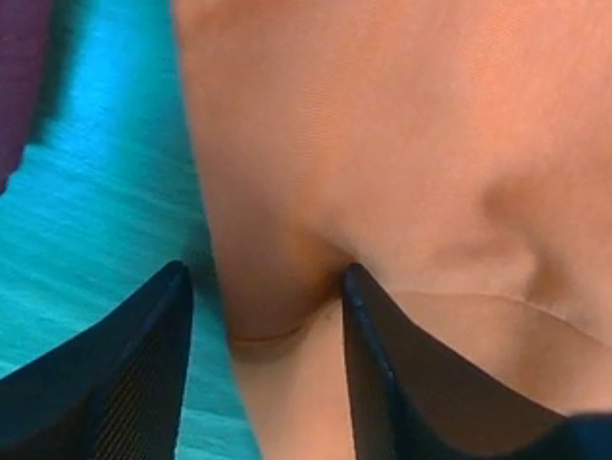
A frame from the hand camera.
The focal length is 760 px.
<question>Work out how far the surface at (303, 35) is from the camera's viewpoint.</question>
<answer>Approximately 12.7 centimeters.</answer>
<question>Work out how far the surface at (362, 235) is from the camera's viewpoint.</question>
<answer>Approximately 14.4 centimeters.</answer>
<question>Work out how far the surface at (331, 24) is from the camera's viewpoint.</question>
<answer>Approximately 12.6 centimeters.</answer>
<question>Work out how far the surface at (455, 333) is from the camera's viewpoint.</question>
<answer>Approximately 15.5 centimeters.</answer>
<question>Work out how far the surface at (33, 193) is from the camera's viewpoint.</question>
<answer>Approximately 14.4 centimeters.</answer>
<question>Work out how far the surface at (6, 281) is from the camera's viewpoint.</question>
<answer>Approximately 15.1 centimeters.</answer>
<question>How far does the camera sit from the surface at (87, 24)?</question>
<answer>Approximately 13.1 centimeters.</answer>
